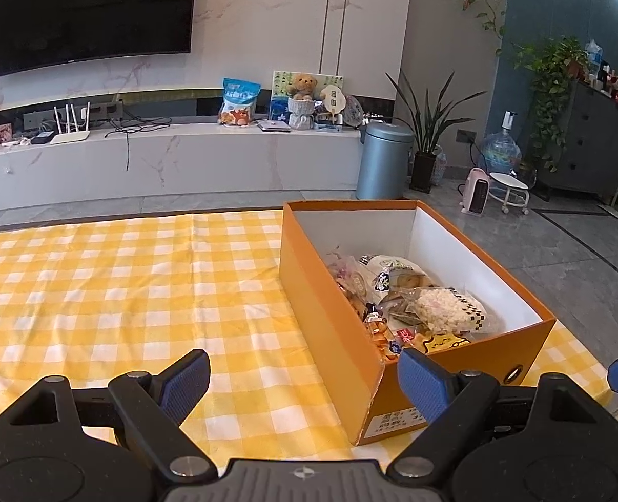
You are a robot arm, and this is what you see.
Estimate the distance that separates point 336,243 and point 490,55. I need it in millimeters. 2309 millimeters
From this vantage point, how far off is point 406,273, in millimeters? 472 millimeters from the camera.
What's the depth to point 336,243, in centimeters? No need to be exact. Roughly 52 centimeters from the viewpoint.
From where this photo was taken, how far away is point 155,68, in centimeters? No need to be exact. Maybe 163 centimeters.
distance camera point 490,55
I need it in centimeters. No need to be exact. Roughly 206 centimeters.
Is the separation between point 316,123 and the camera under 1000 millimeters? no
